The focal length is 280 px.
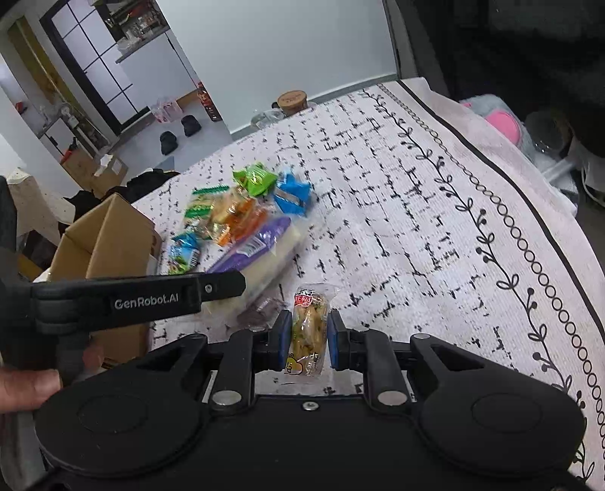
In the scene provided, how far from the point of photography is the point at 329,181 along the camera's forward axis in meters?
0.283

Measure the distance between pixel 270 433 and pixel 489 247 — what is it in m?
0.217

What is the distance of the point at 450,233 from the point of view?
216 mm

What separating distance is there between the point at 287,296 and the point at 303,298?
0.366ft

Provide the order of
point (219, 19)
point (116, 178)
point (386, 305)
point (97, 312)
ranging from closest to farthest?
point (97, 312)
point (386, 305)
point (219, 19)
point (116, 178)

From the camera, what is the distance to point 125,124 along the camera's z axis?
2.473m

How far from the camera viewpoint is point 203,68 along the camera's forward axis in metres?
1.022

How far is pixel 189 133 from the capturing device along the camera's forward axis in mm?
1626

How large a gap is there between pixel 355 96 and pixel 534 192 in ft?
0.953

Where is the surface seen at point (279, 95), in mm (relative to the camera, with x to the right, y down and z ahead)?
(-155, -748, 1228)

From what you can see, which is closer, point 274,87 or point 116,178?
point 274,87

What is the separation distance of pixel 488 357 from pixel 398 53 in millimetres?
1440

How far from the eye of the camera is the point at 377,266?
21.4 centimetres

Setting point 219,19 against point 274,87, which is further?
point 274,87

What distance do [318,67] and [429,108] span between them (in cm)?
109.1

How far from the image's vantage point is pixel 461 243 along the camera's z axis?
0.208 metres

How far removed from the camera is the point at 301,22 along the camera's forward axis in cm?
95.2

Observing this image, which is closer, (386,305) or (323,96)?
(386,305)

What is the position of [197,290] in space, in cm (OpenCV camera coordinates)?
(-5.8, 2.1, 13.6)

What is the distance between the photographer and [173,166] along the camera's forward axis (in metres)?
1.472

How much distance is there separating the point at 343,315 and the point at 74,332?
0.189 m

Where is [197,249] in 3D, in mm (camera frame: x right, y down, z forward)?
(-131, 1, 310)

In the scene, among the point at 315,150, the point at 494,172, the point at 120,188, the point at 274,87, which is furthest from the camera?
the point at 120,188
